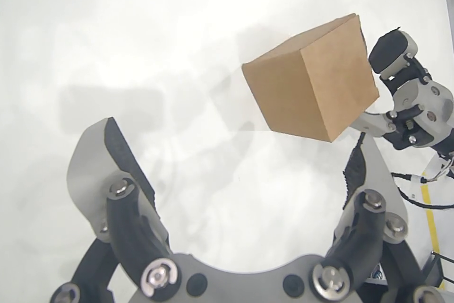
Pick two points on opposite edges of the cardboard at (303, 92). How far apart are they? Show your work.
True size ≈ 10.7 cm
Edges: (261, 110), (370, 65)
Size in pixels = √((370 − 261)² + (110 − 65)²) = 118 px
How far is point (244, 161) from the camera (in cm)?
23.4
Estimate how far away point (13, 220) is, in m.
0.139
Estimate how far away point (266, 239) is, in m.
0.258
